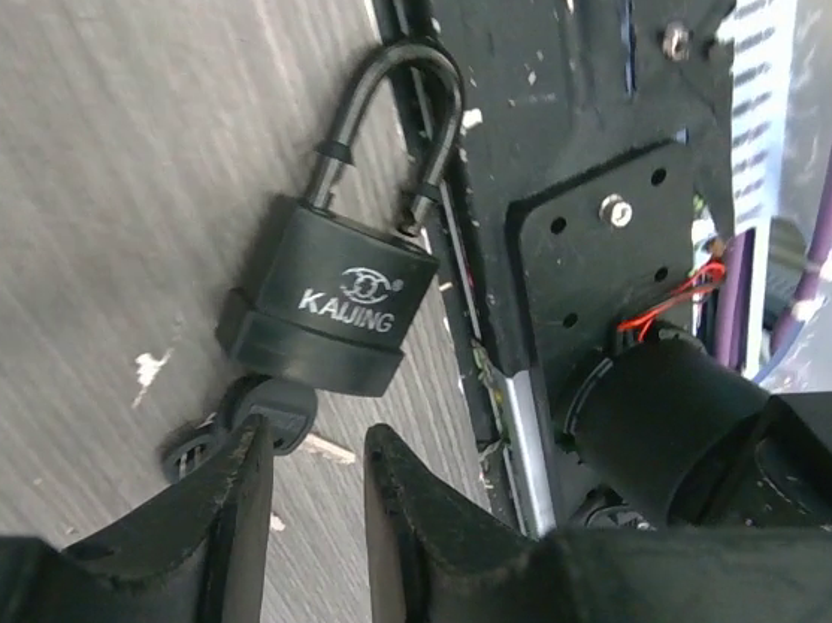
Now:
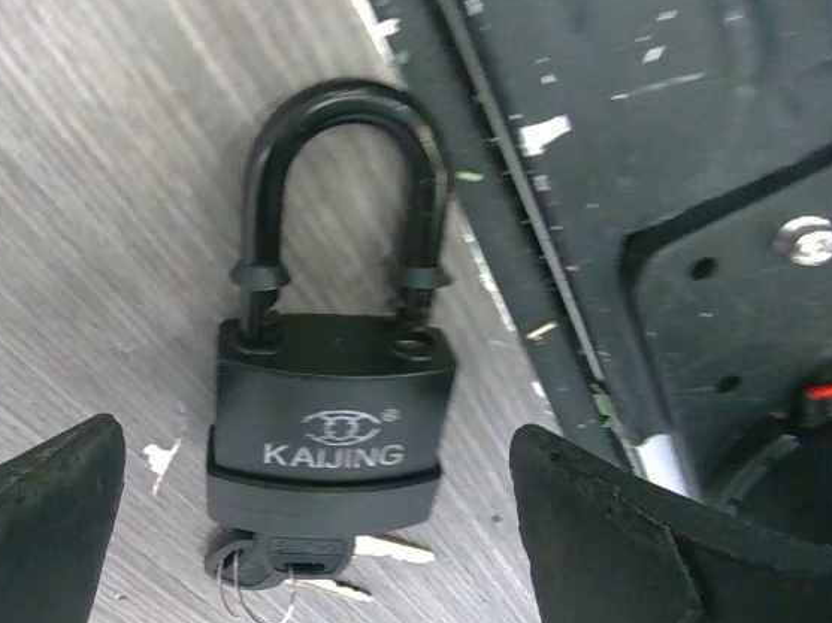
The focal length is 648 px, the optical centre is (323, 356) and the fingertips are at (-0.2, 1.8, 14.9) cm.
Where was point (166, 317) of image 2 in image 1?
[189, 228]
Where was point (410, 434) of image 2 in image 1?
[401, 308]
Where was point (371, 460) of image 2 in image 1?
[372, 323]
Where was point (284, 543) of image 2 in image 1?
[263, 410]
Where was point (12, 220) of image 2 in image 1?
[88, 125]
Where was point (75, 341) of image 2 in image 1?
[107, 242]
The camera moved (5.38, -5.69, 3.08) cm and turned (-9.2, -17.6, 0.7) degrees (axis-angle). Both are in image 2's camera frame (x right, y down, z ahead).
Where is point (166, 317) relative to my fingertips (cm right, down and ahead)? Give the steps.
Match in image 1: (189, 228)
Lens distortion: small
Without the rotation = (189, 228) rotated by (9.2, 17.6, -0.7) degrees = (387, 118)
Shift in x = 387 − 166 = 221 px
Pixels from centre = 387 − 323 = 64 px
Depth = (focal length × move right − pixels from centre × move ahead) ÷ shift = (648 × 5.38 − 64 × 3.08) ÷ 221 = (3486.24 − 197.12) ÷ 221 = 3289.12 ÷ 221 = 14.9 cm
Right of the camera = (x − centre x) × depth ÷ focal length = (166 − 323) × 14.9 ÷ 648 = -3.6 cm
Down from the camera = (y − centre y) × depth ÷ focal length = (317 − 356) × 14.9 ÷ 648 = -0.9 cm
From the fingertips = (right, down, depth) − fingertips = (-3.6, -0.9, 14.9) − (-0.2, 1.8, 14.9) = (-3.4, -2.7, 0.0) cm
If I closed now, would that point be between the fingertips? no
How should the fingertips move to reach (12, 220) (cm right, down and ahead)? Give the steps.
Match in image 1: (88, 125)
Lens distortion: small
Without the rotation = (88, 125) rotated by (9.2, 17.6, -0.7) degrees = (285, 20)
Shift in x = 285 − 12 = 273 px
Pixels from centre = 285 − 323 = -38 px
Depth = (focal length × move right − pixels from centre × move ahead) ÷ shift = (648 × 5.38 − (-38) × 3.08) ÷ 273 = (3486.24 − (-117.04)) ÷ 273 = 3603.28 ÷ 273 = 13.2 cm
Right of the camera = (x − centre x) × depth ÷ focal length = (12 − 323) × 13.2 ÷ 648 = -6.3 cm
Down from the camera = (y − centre y) × depth ÷ focal length = (220 − 356) × 13.2 ÷ 648 = -2.8 cm
From the fingertips = (right, down, depth) − fingertips = (-6.3, -2.8, 13.2) − (-0.2, 1.8, 14.9) = (-6.1, -4.6, -1.7) cm
If I closed now, would that point be between the fingertips? no
